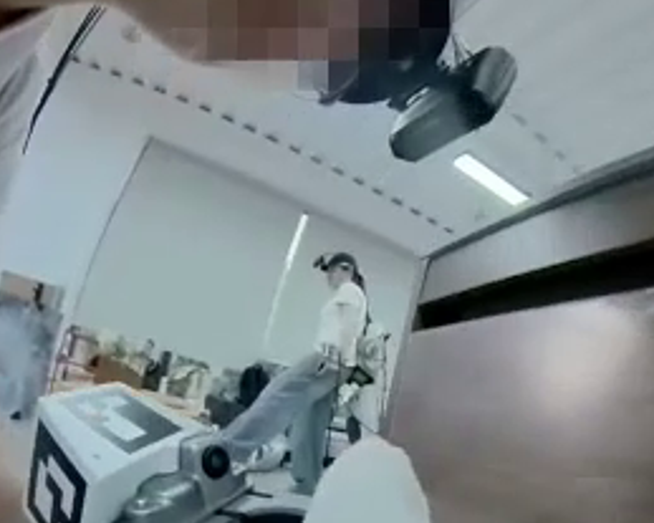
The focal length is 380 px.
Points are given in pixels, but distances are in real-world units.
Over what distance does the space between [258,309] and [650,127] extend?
3858mm

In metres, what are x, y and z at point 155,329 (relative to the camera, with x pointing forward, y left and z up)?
(3.846, 1.647, -0.564)

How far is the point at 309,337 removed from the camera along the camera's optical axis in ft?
13.81

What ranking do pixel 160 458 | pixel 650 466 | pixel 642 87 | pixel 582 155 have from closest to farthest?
pixel 650 466 → pixel 160 458 → pixel 642 87 → pixel 582 155

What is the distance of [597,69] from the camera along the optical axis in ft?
6.71

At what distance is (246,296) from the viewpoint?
416.5cm

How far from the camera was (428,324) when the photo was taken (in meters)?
0.37

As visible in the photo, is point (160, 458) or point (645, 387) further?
point (160, 458)

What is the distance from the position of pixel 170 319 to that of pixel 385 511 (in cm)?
409.0

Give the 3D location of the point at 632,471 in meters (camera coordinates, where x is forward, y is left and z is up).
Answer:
(0.110, -0.128, -0.089)

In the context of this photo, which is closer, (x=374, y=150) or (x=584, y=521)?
(x=584, y=521)

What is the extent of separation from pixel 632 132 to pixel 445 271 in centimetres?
296.0

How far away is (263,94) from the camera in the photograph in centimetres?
364.5

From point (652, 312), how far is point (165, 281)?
4.20 metres

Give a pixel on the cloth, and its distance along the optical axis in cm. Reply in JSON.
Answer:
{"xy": [364, 511], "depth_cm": 14.3}

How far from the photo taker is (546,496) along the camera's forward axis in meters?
0.15

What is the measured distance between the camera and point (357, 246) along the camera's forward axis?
4.56 meters

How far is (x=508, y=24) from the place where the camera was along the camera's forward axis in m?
2.13
